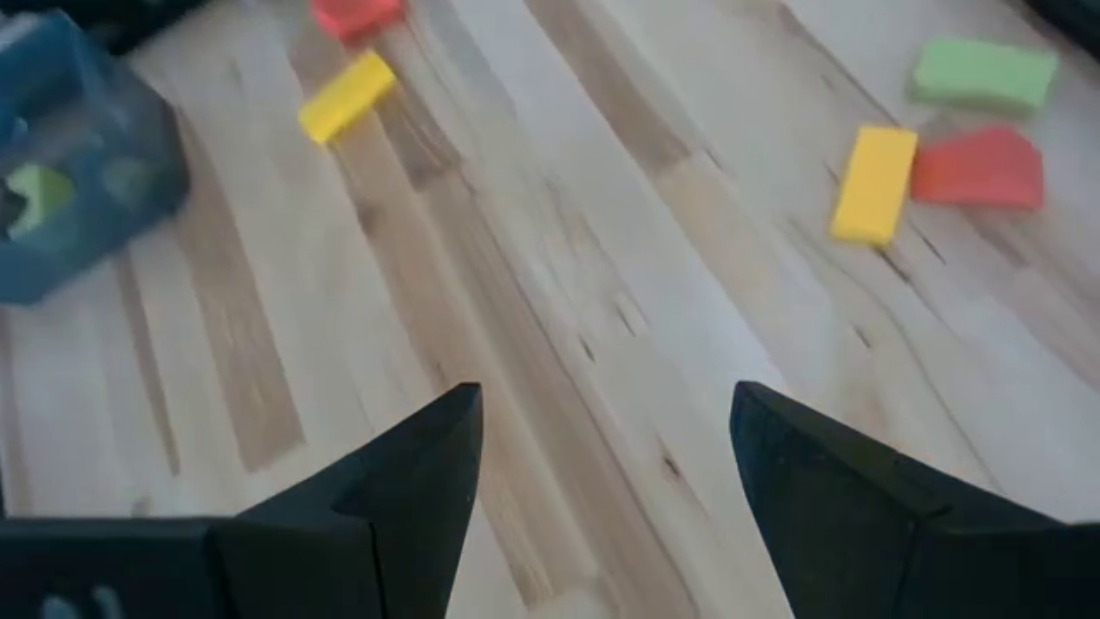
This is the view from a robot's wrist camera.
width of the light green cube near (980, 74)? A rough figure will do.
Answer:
3 cm, roughly.
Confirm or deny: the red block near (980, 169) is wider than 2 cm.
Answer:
yes
